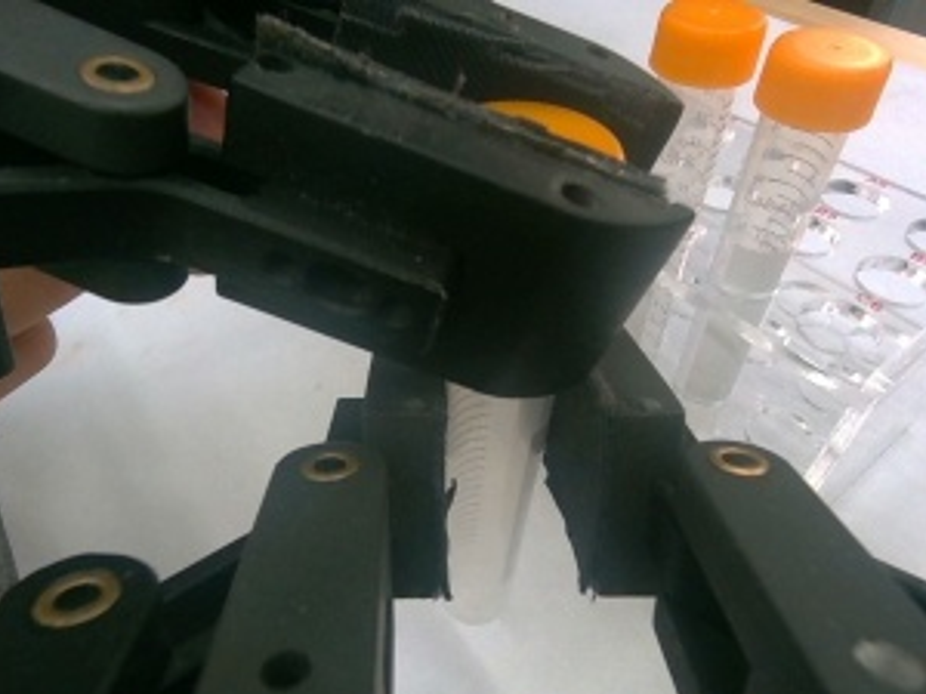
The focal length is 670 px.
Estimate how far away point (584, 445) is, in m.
0.092
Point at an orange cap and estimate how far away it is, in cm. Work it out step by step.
Location: (825, 69)
Edge pixels: (765, 61), (879, 99)
Apparent size = sqrt((879 - 765)^2 + (99 - 61)^2) = 120 px
True size: about 2.0 cm
Depth = focal length * true size / apparent size = 670 * 2.0 / 120 = 11.2 cm
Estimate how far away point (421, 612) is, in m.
0.176
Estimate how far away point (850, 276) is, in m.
0.156
